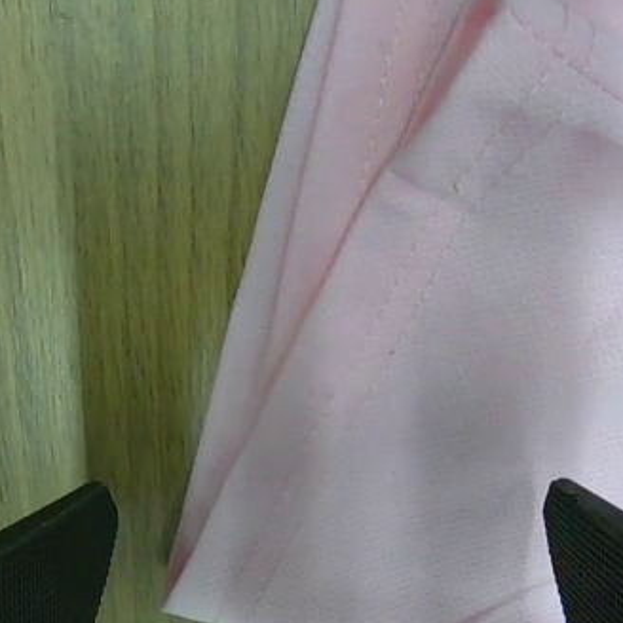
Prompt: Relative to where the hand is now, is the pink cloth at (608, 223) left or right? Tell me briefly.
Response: Should be right.

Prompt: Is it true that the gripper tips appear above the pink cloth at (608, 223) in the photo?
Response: No.

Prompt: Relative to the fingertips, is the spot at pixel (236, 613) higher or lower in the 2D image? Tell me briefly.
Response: The spot at pixel (236, 613) is lower in the 2D image.

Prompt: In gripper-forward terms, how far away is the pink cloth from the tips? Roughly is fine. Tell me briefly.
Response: About 37 mm.

